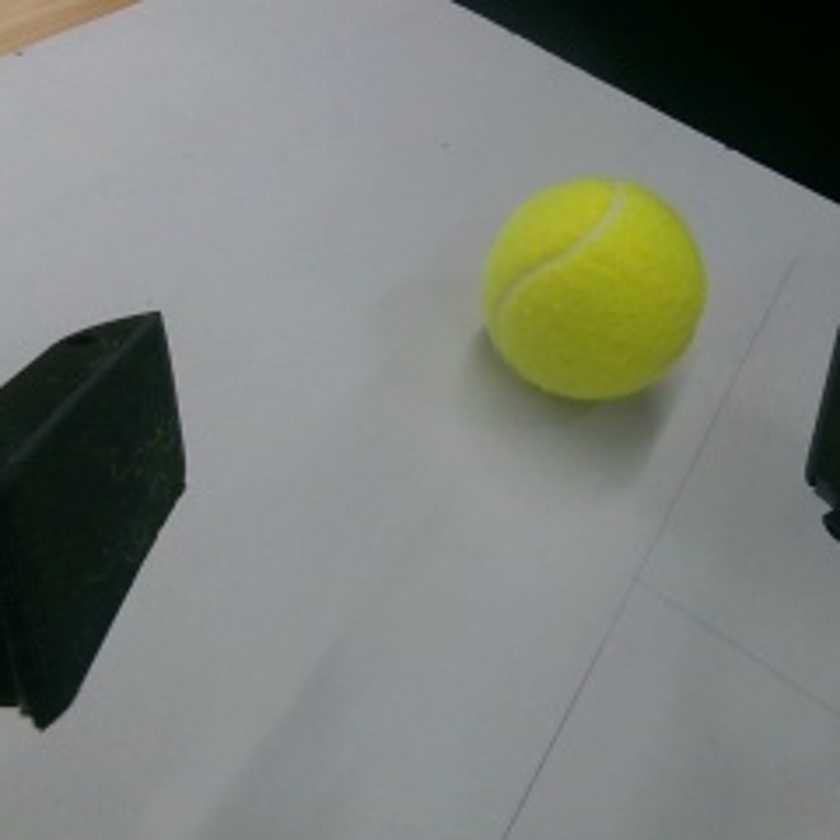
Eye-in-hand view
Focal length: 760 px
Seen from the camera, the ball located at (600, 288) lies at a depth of 203 millimeters.
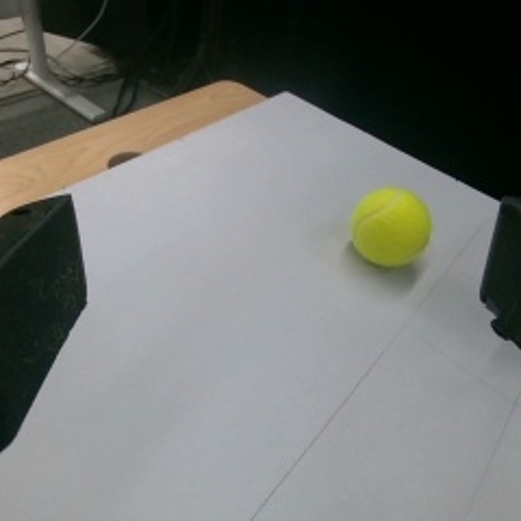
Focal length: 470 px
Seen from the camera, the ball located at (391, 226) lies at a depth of 372 millimeters.
